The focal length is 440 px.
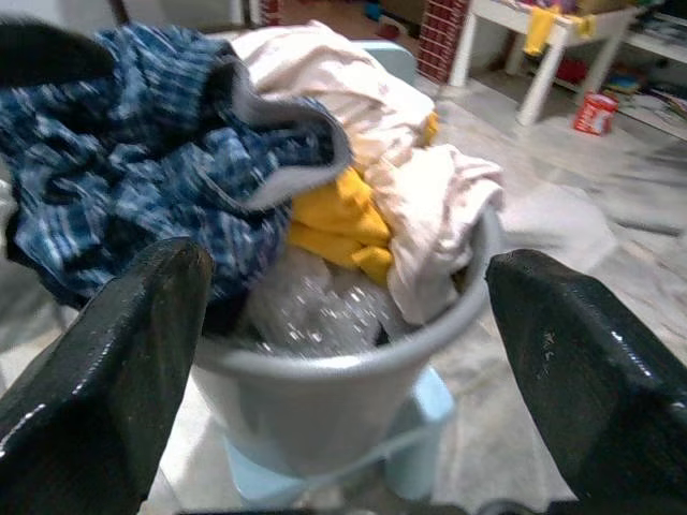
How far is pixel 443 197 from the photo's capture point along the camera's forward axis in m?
0.373

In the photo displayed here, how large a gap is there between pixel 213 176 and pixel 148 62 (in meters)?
0.098

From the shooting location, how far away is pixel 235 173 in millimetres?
278

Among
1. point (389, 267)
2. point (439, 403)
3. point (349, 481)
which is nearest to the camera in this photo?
point (389, 267)

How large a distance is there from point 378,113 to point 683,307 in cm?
117.2

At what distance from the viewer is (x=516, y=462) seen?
831 mm

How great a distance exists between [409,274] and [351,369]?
0.114 metres

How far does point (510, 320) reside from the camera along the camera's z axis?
94 mm

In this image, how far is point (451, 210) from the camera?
1.221 ft

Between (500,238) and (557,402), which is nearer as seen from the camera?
(557,402)

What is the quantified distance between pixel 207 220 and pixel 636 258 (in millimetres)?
1388

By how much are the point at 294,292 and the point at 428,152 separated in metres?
0.203

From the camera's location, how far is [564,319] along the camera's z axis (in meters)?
0.073

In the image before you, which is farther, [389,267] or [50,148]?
[389,267]

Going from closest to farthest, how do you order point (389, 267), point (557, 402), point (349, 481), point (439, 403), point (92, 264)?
point (557, 402), point (92, 264), point (389, 267), point (439, 403), point (349, 481)

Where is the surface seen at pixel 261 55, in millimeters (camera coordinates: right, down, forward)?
(-80, -192, 422)

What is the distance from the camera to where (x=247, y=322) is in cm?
29.6

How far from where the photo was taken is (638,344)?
0.207 feet

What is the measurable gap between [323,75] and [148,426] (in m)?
0.393

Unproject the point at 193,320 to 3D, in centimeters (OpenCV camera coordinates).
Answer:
(-3.3, 1.5, 9.6)

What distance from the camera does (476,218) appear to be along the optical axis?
14.86 inches

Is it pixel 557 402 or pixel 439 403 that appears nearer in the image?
pixel 557 402

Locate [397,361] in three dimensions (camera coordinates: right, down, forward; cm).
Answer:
(3.3, 6.6, 26.3)
